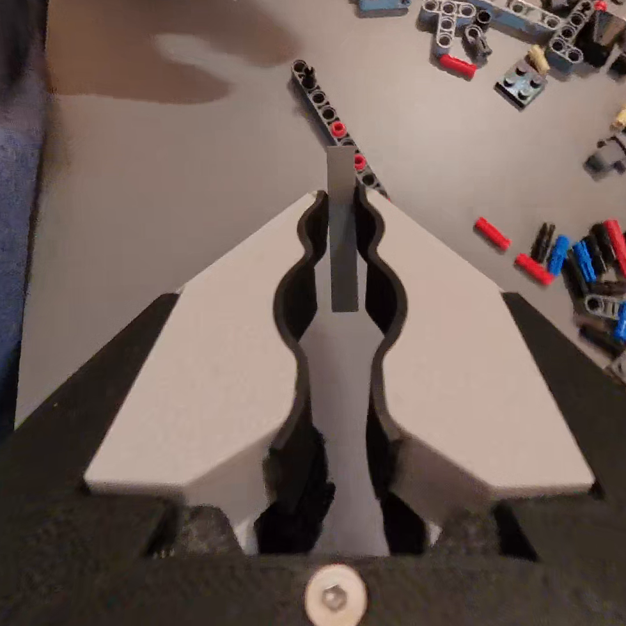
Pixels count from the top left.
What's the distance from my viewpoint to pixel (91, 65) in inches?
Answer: 8.3 inches.
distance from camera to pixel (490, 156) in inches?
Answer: 8.0 inches.
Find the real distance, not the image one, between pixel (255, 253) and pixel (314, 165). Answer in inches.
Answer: 4.4 inches.
